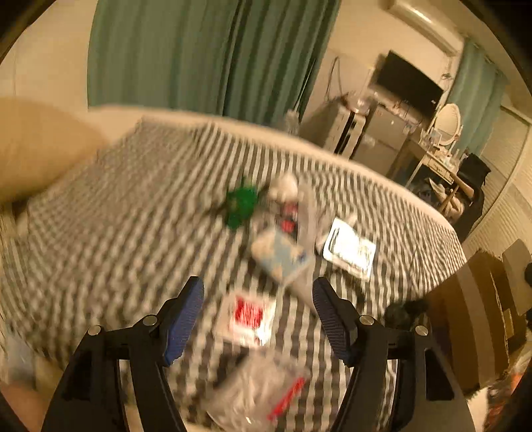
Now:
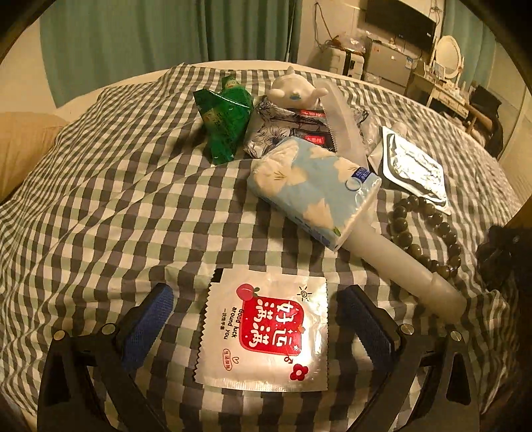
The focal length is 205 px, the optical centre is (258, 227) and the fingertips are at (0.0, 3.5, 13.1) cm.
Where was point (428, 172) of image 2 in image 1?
[359, 252]
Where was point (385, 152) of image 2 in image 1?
[328, 240]
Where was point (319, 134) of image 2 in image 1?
[291, 222]
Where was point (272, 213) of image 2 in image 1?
[256, 266]
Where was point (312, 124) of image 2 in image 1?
[288, 216]
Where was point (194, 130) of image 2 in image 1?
[219, 202]
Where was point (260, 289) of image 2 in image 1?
[245, 299]
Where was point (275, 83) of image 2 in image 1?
[274, 180]
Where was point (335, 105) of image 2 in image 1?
[307, 206]
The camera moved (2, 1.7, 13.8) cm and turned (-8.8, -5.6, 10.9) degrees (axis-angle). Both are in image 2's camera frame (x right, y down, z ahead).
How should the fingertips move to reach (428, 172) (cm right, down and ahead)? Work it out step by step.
Same point in image 1: (359, 252)
Lens distortion: too large to triangulate
Depth by eye ≈ 14.8 cm
Right of the camera ≈ 17.2 cm
Down from the camera ≈ -5.6 cm
From the fingertips = (right, down, depth) − fingertips = (17.2, -5.6, 14.8) − (0.0, 3.5, 13.1) = (17.2, -9.1, 1.7) cm
Is that point where the fingertips would close? no
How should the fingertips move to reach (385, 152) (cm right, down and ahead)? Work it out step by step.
Same point in image 1: (328, 240)
Lens distortion: too large to triangulate
Depth by eye ≈ 15.0 cm
Right of the camera ≈ 11.5 cm
Down from the camera ≈ -6.8 cm
From the fingertips = (right, down, depth) − fingertips = (11.5, -6.8, 15.0) − (0.0, 3.5, 13.1) = (11.5, -10.3, 1.9) cm
Is that point where the fingertips would close? no
